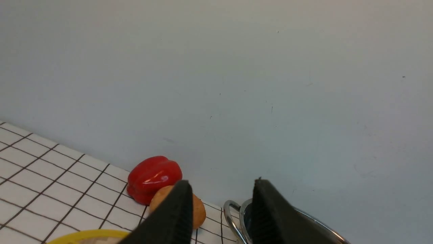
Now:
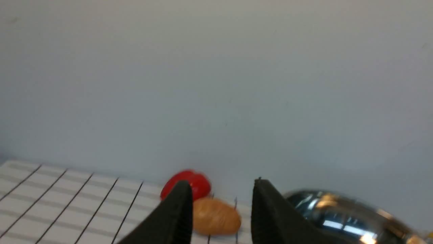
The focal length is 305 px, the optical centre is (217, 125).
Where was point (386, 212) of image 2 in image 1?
[338, 235]
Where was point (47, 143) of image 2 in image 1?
[16, 103]
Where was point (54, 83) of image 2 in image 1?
[42, 41]
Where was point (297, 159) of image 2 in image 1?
[267, 168]
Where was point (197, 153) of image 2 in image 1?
[172, 144]
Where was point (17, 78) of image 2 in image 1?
[4, 27]
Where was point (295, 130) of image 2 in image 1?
[271, 139]
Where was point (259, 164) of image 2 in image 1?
[230, 167]
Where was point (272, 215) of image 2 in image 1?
on the gripper
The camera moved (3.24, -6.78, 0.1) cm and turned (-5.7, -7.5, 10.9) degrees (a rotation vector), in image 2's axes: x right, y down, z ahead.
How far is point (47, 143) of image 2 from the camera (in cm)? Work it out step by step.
Match in image 1: (16, 103)
Lens distortion: small
Without the rotation = (16, 103) rotated by (5.7, 7.5, -10.9) degrees = (65, 107)
Disparity in y = 107 - 143 = -36 px
Pixels from centre = 107 - 125 = -18 px
Depth = (focal length · move down - pixels from centre · move ahead) / disparity = (305 · (-6.78) - (-18) · 0.1) / (-36) = (-2067.9 - (-1.8)) / (-36) = -2066.1 / (-36) = 57.4 cm
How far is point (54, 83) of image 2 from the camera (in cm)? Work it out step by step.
Match in image 1: (42, 41)
Lens distortion: small
Without the rotation = (42, 41) rotated by (5.7, 7.5, -10.9) degrees = (73, 44)
Disparity in y = 44 - 83 = -39 px
Pixels from centre = 44 - 125 = -81 px
Depth = (focal length · move down - pixels from centre · move ahead) / disparity = (305 · (-6.78) - (-81) · 0.1) / (-39) = (-2067.9 - (-8.1)) / (-39) = -2059.8 / (-39) = 52.8 cm
